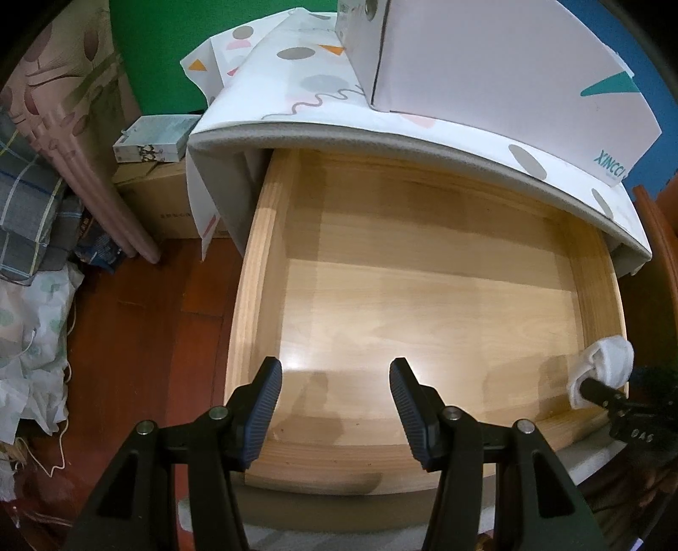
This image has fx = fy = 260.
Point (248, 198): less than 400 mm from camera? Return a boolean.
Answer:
true
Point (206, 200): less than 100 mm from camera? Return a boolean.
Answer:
false
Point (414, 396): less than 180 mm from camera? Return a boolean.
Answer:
true
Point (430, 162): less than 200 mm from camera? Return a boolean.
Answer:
true
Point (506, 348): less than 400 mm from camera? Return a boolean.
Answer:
true
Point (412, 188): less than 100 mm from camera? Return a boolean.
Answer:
false
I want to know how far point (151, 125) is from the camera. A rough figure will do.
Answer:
roughly 356 mm
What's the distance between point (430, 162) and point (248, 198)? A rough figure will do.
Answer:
roughly 123 mm
